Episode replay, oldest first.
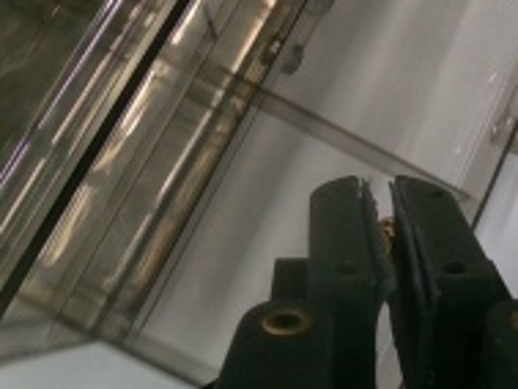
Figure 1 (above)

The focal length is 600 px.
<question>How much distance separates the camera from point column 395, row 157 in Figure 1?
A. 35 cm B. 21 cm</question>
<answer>B. 21 cm</answer>
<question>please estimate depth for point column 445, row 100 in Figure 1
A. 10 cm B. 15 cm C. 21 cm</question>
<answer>C. 21 cm</answer>
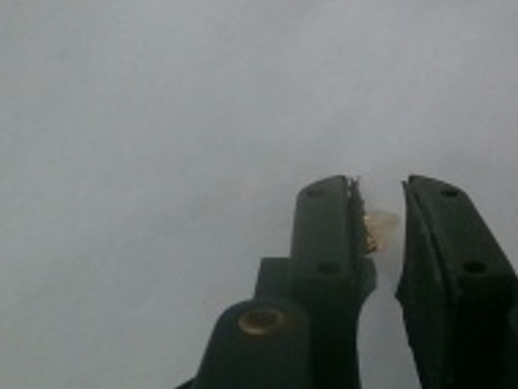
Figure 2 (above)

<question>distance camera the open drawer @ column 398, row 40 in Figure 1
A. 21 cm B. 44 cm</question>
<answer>A. 21 cm</answer>
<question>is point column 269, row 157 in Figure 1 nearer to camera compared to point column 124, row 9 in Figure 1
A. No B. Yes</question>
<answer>A. No</answer>
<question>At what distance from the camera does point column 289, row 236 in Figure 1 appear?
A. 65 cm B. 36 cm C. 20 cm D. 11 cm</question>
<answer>C. 20 cm</answer>
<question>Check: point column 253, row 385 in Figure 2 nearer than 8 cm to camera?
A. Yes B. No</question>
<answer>A. Yes</answer>
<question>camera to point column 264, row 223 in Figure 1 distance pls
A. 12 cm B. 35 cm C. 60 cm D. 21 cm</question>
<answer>D. 21 cm</answer>
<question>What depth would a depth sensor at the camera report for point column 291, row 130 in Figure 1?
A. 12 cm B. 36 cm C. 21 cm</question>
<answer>C. 21 cm</answer>
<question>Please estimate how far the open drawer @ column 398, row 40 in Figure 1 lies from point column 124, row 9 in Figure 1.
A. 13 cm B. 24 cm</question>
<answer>A. 13 cm</answer>
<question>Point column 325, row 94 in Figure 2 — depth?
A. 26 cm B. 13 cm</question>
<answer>B. 13 cm</answer>
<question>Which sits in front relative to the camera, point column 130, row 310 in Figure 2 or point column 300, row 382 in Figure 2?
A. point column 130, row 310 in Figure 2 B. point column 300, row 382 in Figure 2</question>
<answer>B. point column 300, row 382 in Figure 2</answer>
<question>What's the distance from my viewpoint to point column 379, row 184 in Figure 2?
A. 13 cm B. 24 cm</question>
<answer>A. 13 cm</answer>
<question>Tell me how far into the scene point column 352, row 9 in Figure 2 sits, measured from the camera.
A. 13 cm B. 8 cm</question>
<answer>A. 13 cm</answer>
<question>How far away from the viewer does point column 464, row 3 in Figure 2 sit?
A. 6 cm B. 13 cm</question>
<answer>B. 13 cm</answer>
